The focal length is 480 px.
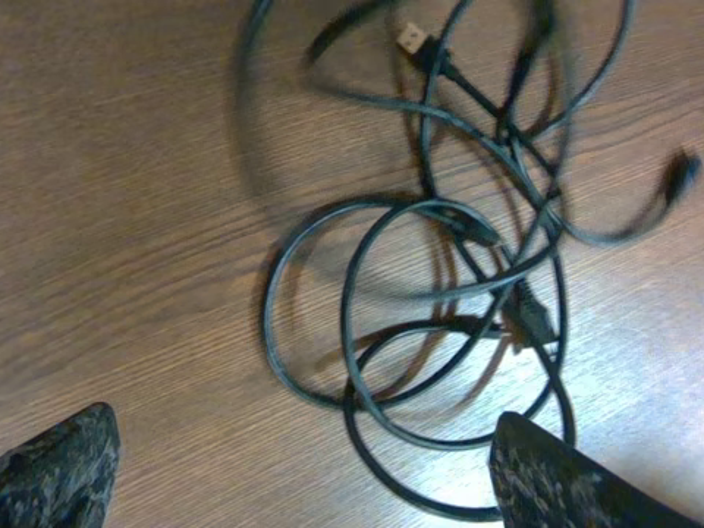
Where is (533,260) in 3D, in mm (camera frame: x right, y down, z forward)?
(111, -2, 303)

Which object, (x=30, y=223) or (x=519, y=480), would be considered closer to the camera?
(x=519, y=480)

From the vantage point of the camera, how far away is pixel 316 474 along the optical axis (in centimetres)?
25.5

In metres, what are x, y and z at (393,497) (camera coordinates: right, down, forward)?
(0.024, 0.134, 0.275)

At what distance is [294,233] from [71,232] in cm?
10.6

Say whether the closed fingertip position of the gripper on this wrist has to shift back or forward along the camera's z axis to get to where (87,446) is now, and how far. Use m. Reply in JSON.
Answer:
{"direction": "back", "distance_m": 0.017}

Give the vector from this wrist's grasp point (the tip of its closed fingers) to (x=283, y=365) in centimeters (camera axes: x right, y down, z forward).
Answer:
(-2.7, 1.9, 15.2)

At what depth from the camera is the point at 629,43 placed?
353 millimetres

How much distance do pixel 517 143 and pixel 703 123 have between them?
19.0cm

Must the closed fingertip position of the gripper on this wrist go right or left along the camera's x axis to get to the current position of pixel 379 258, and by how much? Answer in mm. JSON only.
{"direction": "right", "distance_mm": 23}

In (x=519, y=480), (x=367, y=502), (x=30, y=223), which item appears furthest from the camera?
(x=367, y=502)

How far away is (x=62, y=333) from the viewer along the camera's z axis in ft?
0.67

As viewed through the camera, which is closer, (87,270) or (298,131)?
(87,270)

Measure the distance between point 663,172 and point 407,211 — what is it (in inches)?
8.93

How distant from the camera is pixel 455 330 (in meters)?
0.29

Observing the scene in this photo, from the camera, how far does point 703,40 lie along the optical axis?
0.39m

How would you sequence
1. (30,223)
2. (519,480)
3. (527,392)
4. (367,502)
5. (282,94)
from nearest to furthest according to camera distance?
(519,480)
(30,223)
(282,94)
(367,502)
(527,392)

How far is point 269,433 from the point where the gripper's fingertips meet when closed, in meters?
0.16

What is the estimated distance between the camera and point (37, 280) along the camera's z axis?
0.20 metres

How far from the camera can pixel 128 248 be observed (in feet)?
0.71

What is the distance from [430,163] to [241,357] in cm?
15.4

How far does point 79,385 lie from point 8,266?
6.1cm

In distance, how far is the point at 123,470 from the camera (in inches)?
8.46

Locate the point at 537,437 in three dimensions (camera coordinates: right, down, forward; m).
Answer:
(0.032, 0.030, 0.085)

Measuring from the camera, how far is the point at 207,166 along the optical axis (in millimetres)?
230

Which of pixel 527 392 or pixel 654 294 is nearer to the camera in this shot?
pixel 527 392

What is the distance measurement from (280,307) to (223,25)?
0.477ft
